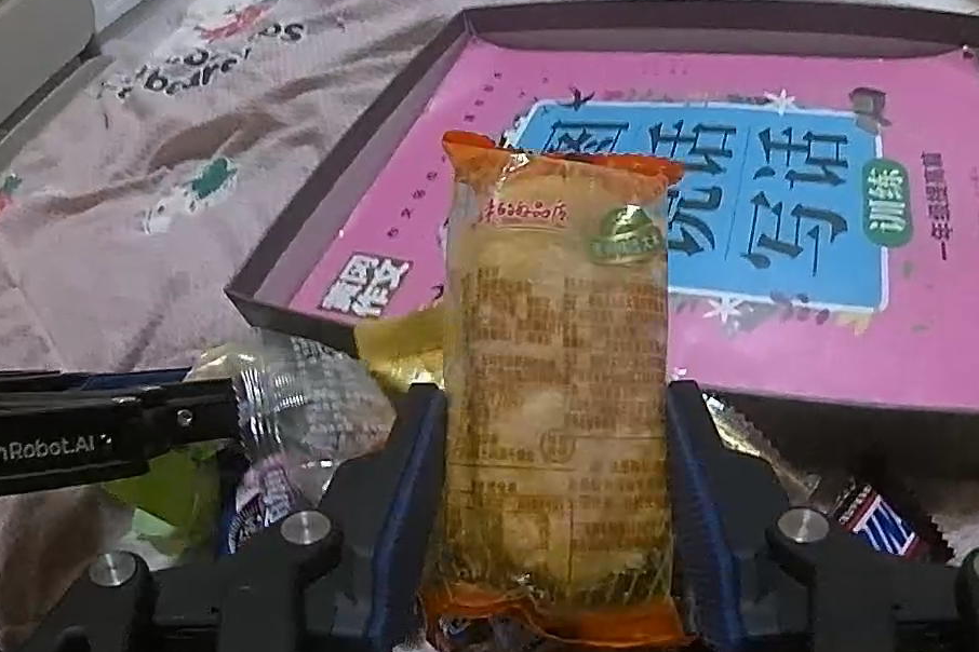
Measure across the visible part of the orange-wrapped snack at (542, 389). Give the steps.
Physical size ≈ 3.8 cm
Opposite edges: (447, 386), (663, 394)
Apparent size = √((663 - 447)² + (394 - 386)²) = 216 px
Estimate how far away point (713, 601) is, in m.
0.071
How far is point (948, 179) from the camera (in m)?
0.235
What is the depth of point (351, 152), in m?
0.297
